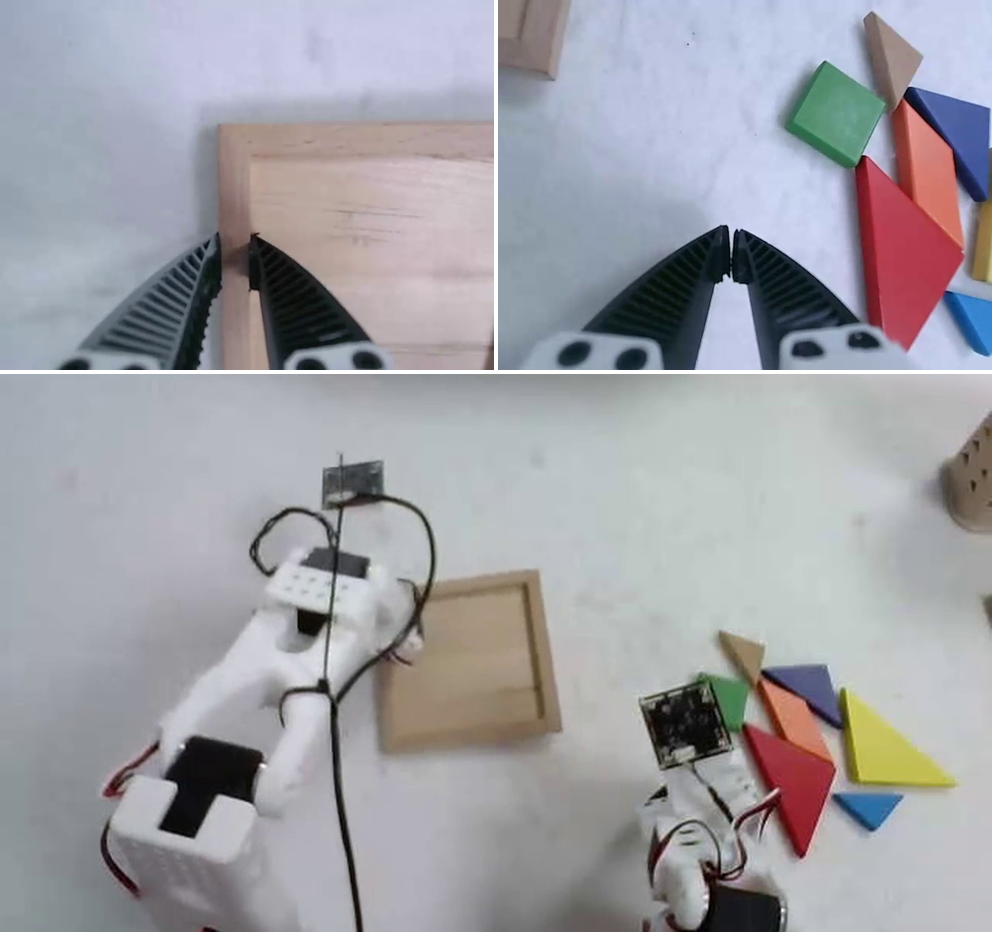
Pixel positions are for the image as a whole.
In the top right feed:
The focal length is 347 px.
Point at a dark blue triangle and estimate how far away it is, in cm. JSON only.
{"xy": [955, 126], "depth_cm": 17.1}
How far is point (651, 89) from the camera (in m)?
0.139
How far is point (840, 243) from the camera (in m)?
0.151
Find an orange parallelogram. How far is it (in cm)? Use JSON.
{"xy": [927, 174], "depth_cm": 16.2}
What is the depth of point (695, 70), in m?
0.144
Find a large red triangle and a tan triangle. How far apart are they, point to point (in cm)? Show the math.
Large red triangle: at (903, 247), depth ≈ 15.3 cm
Tan triangle: at (889, 55), depth ≈ 16.2 cm
Gap in the image plane ≈ 8.7 cm
Depth gap = 16.2 - 15.3 = 0.9 cm
Total distance = √(gap in the image plane² + depth gap²) = √(8.7² + 0.9²) = 8.7 cm
